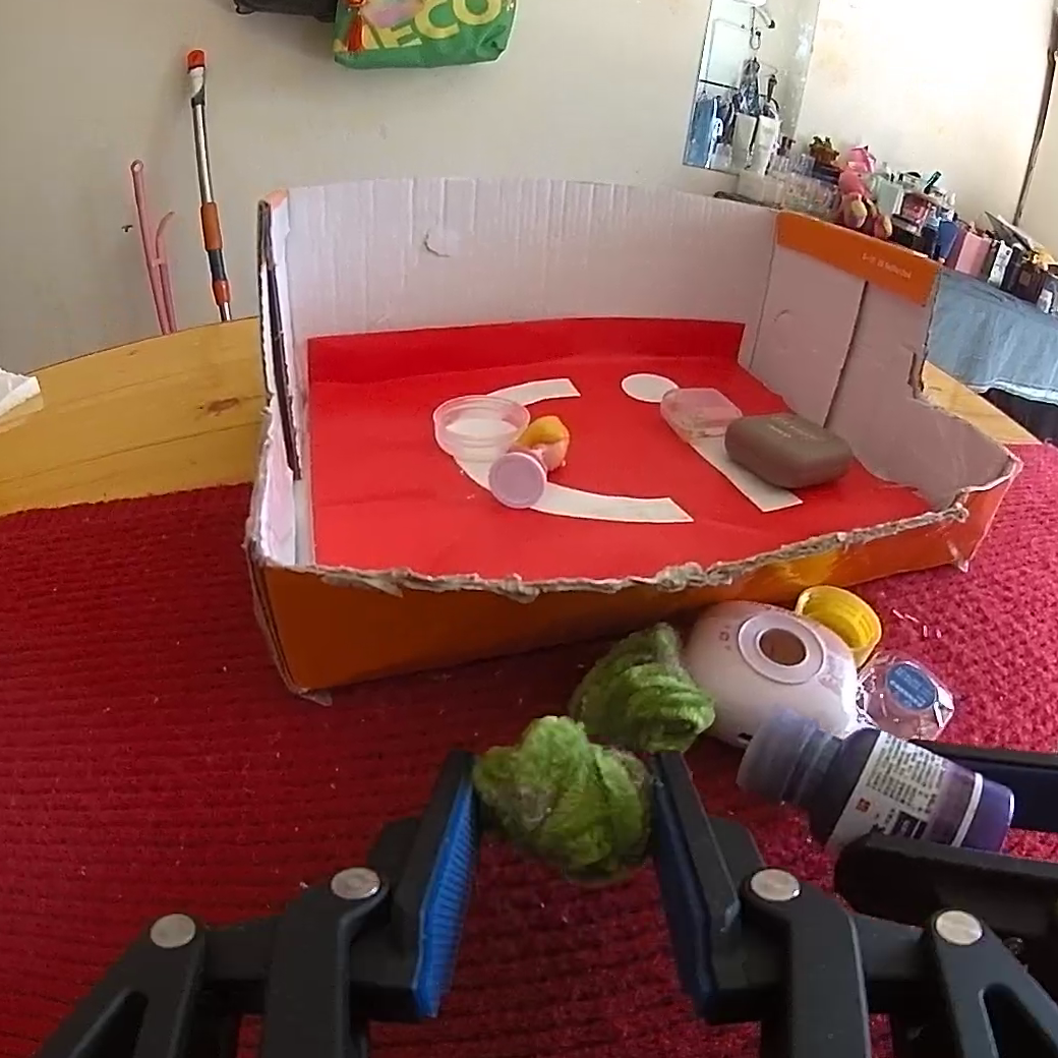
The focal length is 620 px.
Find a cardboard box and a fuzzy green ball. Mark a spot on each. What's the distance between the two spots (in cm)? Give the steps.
Cardboard box: pixel (593, 278), depth ≈ 30.6 cm
Fuzzy green ball: pixel (571, 802), depth ≈ 10.4 cm
Difference in the image plane ≈ 21.5 cm
Depth difference = 30.6 − 10.4 = 20.2 cm
Straight-line distance = √(difference in the image plane² + depth difference²) = √(21.5² + 20.2²) = 29.5 cm
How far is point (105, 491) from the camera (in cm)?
22.7
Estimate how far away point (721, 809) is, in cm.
15.0
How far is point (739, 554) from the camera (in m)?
0.213
